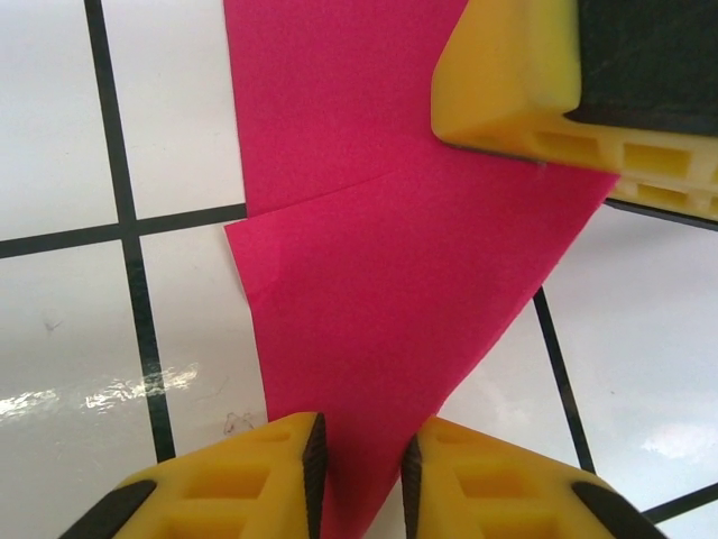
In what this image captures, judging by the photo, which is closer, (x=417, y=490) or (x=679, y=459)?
(x=417, y=490)

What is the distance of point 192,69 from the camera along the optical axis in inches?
4.48

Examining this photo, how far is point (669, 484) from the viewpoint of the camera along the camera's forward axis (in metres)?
0.12

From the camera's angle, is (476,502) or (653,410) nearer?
(476,502)

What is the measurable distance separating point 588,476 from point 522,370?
52mm

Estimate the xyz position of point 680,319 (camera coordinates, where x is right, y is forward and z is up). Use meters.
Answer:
(0.096, 0.130, -0.014)

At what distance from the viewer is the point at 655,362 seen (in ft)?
0.41

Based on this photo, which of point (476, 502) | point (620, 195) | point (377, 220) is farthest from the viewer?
point (377, 220)

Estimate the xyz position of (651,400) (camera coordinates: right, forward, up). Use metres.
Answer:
(0.082, 0.123, -0.036)

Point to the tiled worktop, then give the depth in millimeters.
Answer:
(67,338), 97 millimeters

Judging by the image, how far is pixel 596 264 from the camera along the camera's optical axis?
0.418 ft

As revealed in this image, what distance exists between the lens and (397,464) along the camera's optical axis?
0.09m

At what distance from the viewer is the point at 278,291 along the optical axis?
105mm

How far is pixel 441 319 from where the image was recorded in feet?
0.33

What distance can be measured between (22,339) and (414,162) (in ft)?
0.32

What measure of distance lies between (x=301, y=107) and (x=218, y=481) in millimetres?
88

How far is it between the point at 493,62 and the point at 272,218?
61 mm

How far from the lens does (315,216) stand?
0.353 feet
